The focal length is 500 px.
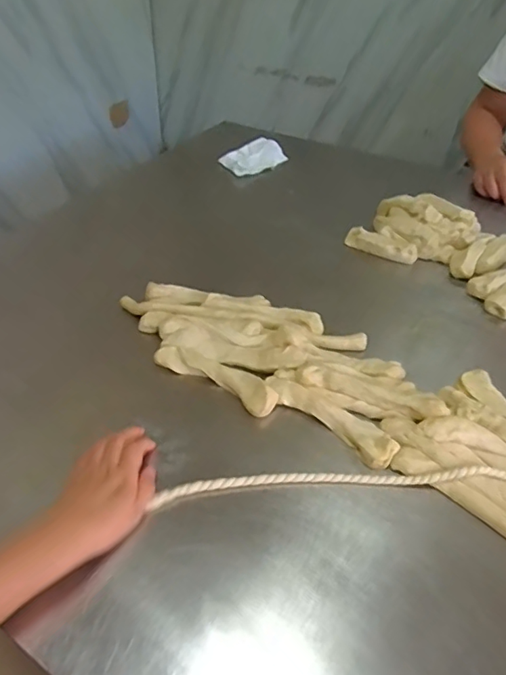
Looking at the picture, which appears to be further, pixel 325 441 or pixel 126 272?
pixel 126 272

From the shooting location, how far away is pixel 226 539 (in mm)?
473

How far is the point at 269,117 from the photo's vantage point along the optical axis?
1.666 m

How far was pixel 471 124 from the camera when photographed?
1.272 metres

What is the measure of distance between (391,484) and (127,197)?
0.784 metres

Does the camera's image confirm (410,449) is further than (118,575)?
Yes

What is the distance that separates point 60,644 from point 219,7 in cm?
171.3

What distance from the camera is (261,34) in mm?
1581

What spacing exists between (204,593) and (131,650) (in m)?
0.076

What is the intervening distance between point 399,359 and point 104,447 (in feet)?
1.308

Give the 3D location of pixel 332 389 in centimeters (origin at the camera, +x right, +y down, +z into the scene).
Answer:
(9.4, 6.3, 60.3)

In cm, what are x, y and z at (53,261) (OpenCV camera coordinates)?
(-39.6, -14.9, 99.1)

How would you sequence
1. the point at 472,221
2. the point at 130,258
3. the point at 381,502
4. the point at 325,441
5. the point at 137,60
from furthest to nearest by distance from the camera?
the point at 137,60 → the point at 130,258 → the point at 472,221 → the point at 325,441 → the point at 381,502

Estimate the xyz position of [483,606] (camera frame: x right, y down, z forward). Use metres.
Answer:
(0.201, 0.236, 0.436)

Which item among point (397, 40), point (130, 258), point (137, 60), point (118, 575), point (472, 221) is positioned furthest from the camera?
point (137, 60)

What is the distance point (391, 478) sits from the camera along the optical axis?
52.4 centimetres

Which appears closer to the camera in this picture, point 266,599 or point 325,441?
point 266,599

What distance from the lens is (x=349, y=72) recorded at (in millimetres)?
1546

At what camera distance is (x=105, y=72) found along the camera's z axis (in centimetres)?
154.9

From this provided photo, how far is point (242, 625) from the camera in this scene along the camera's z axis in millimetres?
412

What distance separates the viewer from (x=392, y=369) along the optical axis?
2.090ft

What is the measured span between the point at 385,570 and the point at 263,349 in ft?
0.995

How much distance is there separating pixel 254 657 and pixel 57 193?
153.1cm
